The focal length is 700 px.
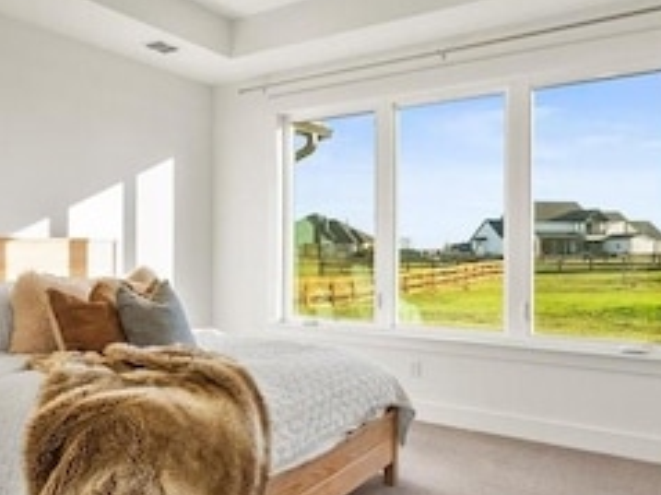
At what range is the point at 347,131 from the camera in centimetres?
541

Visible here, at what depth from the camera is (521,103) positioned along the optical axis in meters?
4.70

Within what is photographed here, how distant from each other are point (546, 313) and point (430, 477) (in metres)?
1.44

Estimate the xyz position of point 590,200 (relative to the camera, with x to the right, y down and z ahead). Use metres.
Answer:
(1.43, -0.27, 4.59)

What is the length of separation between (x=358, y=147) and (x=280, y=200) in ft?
2.37

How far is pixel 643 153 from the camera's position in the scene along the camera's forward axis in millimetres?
4472

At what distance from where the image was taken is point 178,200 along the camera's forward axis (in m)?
5.34

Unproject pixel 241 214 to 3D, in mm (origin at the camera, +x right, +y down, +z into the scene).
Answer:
(-768, -266, 5637)

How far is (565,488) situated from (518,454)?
1.73ft

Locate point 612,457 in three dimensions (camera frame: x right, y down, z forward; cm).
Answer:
(147, 117, 433)

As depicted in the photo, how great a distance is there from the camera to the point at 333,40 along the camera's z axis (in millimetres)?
4683

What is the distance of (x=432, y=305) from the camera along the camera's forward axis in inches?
198

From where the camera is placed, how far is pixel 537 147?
470 cm

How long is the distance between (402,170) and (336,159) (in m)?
0.56

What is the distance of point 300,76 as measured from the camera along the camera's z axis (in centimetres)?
535

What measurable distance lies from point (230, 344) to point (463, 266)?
2021 mm

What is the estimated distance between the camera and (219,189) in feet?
18.7

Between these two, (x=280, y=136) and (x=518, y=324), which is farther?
(x=280, y=136)

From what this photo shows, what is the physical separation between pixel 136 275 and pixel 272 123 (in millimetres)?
2037
